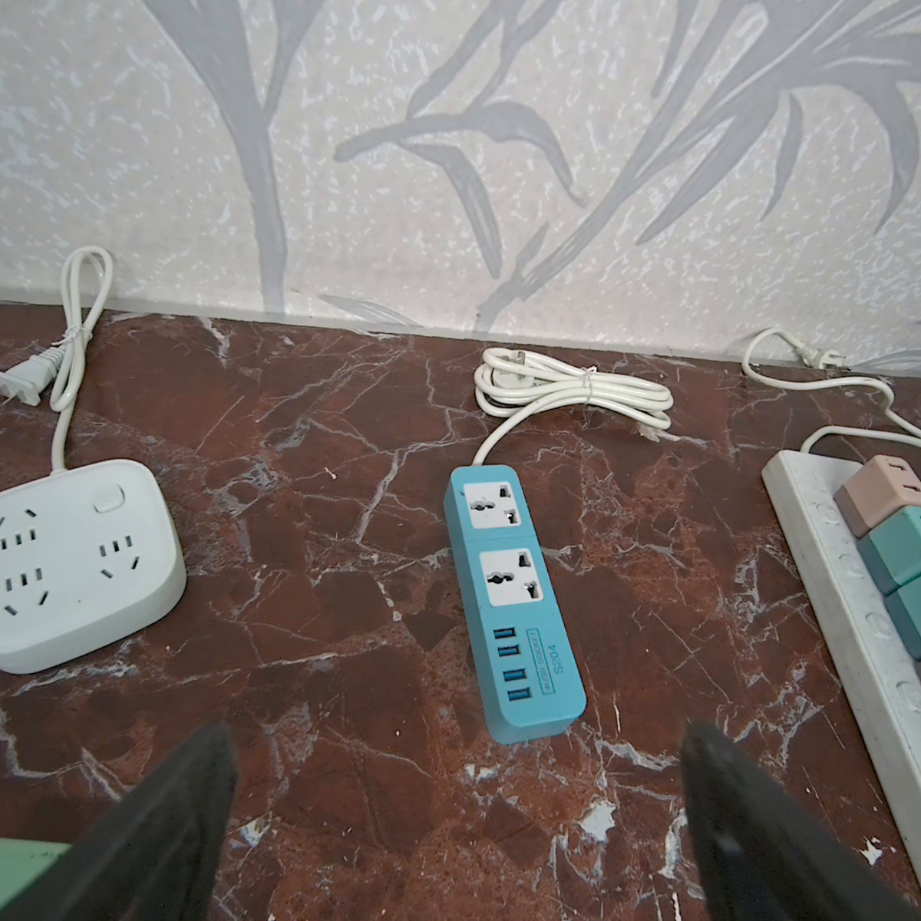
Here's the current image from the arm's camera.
Measuring x from the photo's centre, increasing to the left, is the mint-green cube-shaped charger plug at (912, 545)'s horizontal error negative or positive?
Answer:
Negative
If the mint-green cube-shaped charger plug is nudged a bit to the left in the camera view, does the horizontal gap between it and the white square socket block at (68, 554) shrink?
Answer:
Yes
